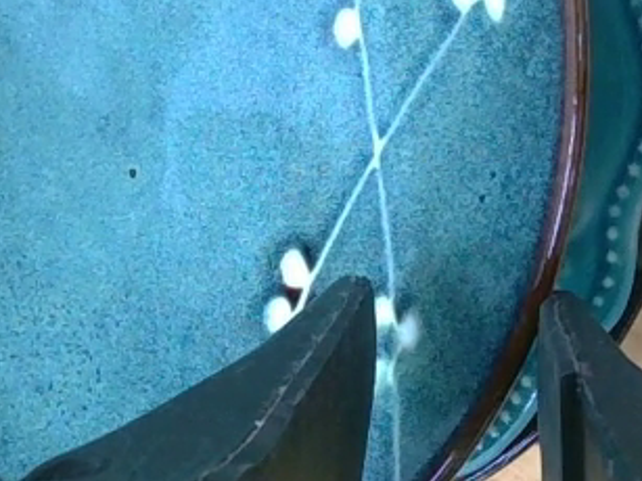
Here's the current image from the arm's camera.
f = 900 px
Depth-wise, of the spot at pixel (3, 396) and the spot at pixel (640, 454), the nearer is the spot at pixel (640, 454).
Seen from the camera, the spot at pixel (607, 402) lies at a depth of 3.5 inches.
Of the spot at pixel (233, 344) and the spot at pixel (471, 331), the one sitting further away is the spot at pixel (233, 344).
A straight line from the spot at pixel (640, 454) to the spot at pixel (471, 331) would be 3.3 inches long.
Between the spot at pixel (49, 247) and the spot at pixel (396, 34), the more distant from the lens is the spot at pixel (49, 247).
The Euclidean distance from the spot at pixel (3, 396) to the spot at pixel (49, 247) measures 1.4 inches.
